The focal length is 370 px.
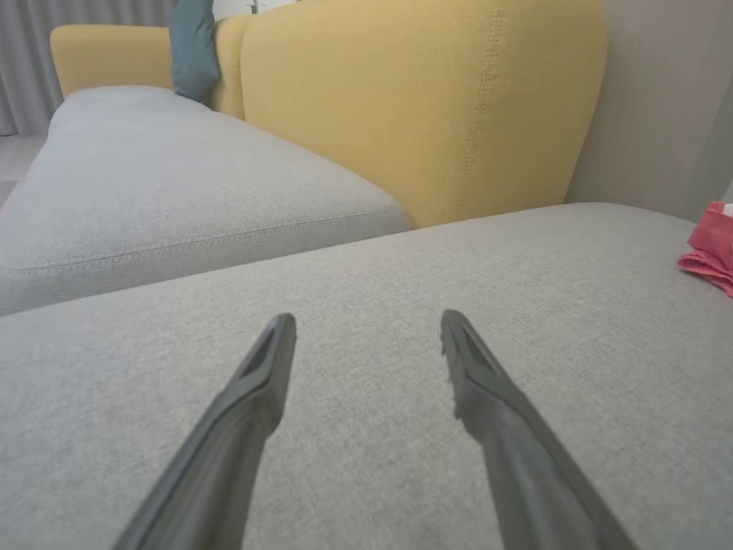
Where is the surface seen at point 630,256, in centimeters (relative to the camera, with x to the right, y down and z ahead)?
(24.6, -1.8, 34.4)

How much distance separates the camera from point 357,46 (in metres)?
0.712

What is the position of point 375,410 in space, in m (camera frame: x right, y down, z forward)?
(0.004, 0.062, 0.167)

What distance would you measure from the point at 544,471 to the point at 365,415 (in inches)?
4.54

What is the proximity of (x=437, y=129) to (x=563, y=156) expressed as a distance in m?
0.244

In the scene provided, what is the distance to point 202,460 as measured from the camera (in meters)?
0.061

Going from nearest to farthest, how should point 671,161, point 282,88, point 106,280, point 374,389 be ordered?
point 374,389
point 106,280
point 671,161
point 282,88

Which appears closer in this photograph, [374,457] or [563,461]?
[563,461]

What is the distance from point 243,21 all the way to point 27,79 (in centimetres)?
232.7

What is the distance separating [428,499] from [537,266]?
229 millimetres

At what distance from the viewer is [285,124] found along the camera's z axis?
3.469 ft

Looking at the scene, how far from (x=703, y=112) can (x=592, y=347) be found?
57.8 centimetres

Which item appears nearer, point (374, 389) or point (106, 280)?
point (374, 389)

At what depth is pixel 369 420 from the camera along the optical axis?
0.162 m

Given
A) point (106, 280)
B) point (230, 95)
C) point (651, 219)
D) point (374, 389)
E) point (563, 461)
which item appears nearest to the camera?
point (563, 461)

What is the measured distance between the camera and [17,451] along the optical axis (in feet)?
0.464

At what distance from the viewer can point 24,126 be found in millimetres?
2654

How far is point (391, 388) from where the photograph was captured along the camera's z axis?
0.588 feet

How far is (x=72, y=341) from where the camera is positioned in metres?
0.209

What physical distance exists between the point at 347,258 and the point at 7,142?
10.823ft

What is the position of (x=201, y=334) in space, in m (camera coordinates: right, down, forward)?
(-0.096, 0.035, 0.215)

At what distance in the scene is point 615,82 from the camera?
63.4 cm

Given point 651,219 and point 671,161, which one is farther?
point 671,161
